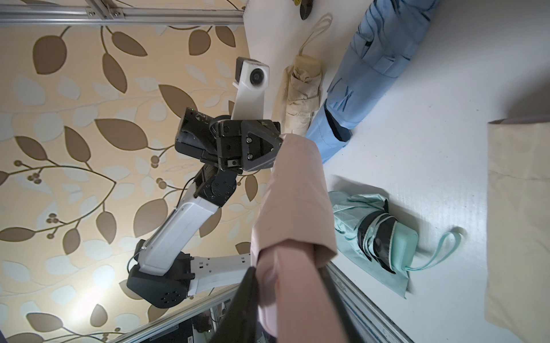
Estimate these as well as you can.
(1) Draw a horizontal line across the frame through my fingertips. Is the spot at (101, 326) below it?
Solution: Yes
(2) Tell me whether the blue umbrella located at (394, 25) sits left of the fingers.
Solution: No
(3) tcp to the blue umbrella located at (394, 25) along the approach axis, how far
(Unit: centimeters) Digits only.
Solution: 16.2
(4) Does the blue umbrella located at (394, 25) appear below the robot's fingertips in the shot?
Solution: No
